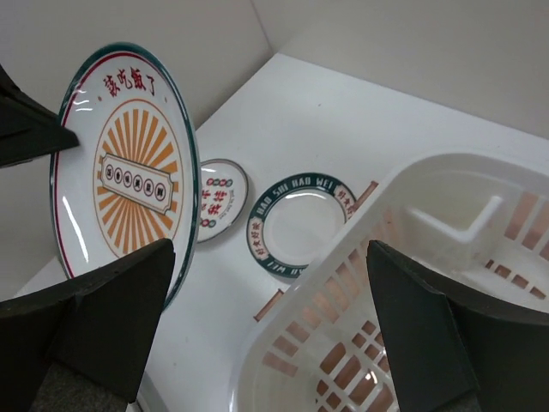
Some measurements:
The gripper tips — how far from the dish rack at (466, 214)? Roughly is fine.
35 cm.
